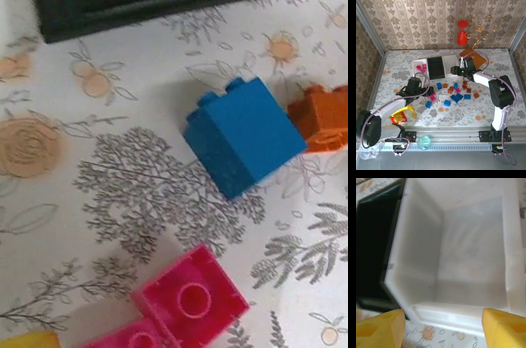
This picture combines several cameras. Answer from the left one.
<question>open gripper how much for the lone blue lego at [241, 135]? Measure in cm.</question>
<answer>Around 4.4 centimeters.</answer>
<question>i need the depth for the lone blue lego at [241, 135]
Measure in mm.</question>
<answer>Around 185 millimeters.</answer>
